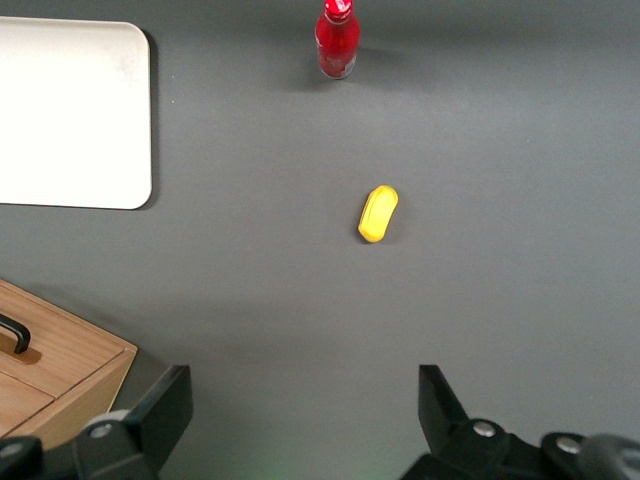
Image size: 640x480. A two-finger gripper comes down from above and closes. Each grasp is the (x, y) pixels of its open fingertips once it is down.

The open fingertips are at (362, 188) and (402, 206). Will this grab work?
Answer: Yes

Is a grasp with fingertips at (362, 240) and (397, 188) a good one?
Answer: Yes

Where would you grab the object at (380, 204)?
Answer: [[357, 205], [393, 219]]

